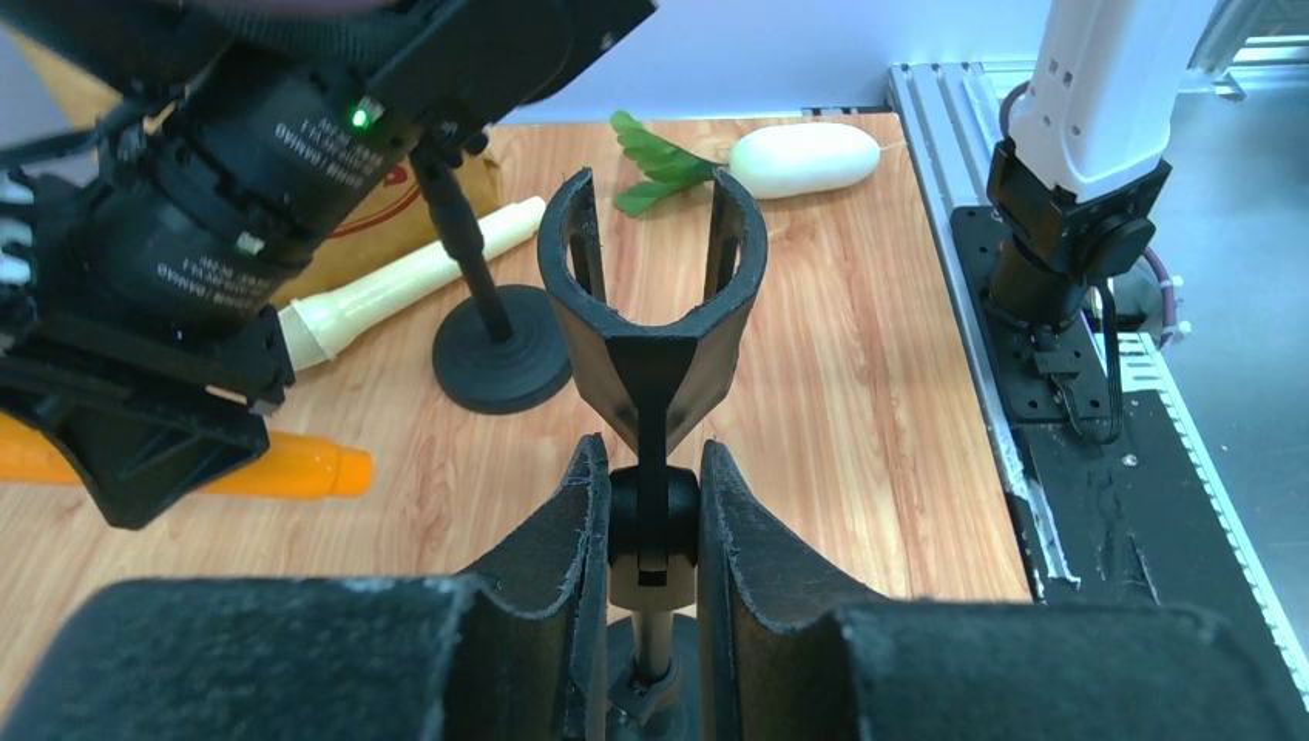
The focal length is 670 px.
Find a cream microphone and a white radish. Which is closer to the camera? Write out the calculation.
Cream microphone: pixel (324, 320), depth ≈ 47.2 cm
White radish: pixel (797, 158), depth ≈ 54.2 cm
Depths: 47.2 < 54.2
Closer: cream microphone
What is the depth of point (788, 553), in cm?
8.6
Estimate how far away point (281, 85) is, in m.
0.19
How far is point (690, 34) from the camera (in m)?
0.65
